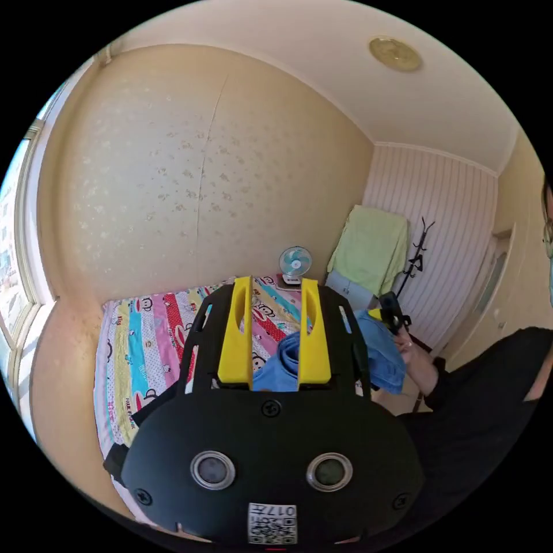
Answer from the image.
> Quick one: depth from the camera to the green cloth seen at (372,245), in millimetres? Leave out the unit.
2122
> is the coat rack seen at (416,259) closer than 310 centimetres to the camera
Yes
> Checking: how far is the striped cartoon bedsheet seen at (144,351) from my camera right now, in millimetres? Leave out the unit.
750
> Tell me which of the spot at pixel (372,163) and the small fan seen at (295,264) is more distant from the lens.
spot at pixel (372,163)
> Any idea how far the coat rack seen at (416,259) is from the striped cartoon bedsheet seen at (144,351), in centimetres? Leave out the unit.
313.8
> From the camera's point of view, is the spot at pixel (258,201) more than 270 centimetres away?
No
